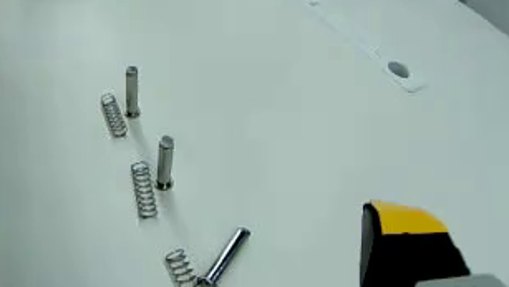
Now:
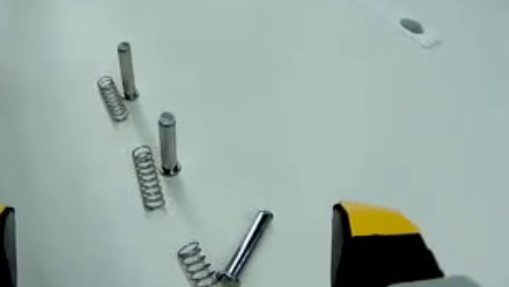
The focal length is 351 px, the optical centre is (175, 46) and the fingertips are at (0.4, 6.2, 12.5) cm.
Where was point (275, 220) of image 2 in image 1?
[251, 236]
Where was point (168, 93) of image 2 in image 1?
[168, 109]
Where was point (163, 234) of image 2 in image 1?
[154, 241]
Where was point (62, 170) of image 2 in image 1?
[64, 176]
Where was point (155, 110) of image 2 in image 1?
[153, 128]
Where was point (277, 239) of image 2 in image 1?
[252, 253]
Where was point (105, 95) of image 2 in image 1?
[107, 111]
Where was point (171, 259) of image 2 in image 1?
[159, 263]
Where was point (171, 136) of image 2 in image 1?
[168, 157]
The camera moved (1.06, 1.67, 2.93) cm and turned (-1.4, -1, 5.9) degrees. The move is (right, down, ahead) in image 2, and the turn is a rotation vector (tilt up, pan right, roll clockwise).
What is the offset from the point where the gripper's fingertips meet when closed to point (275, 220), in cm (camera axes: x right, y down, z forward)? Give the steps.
In image 1: (251, 236)
Lens distortion: too large to triangulate
Depth ≈ 21.6 cm
Right of the camera ≈ 7.0 cm
Down from the camera ≈ 12.2 cm
Offset = (right, down, depth) - fingertips = (7.0, 12.2, 21.6) - (0.4, 6.2, 12.5) = (6.6, 6.0, 9.1) cm
Between the fingers? no
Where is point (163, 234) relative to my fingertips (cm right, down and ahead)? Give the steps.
In image 1: (154, 241)
Lens distortion: large, but it has little effect on this depth
Corrected for the turn = (154, 241) rotated by (1.4, 1, -5.9) degrees = (180, 231)
Parallax in x = 180 - 163 = 17 px
Pixels from centre = 180 - 175 = 5 px
Depth = (focal length * move right - pixels from centre * move ahead) / parallax = (351 * 1.06 - 5 * 2.93) / 17 = (372.06 - 14.65) / 17 = 357.41 / 17 = 21.0 cm
Right of the camera ≈ -0.8 cm
Down from the camera ≈ 12.6 cm
Offset = (right, down, depth) - fingertips = (-0.8, 12.6, 21.0) - (0.4, 6.2, 12.5) = (-1.2, 6.4, 8.5) cm
Between the fingers? no
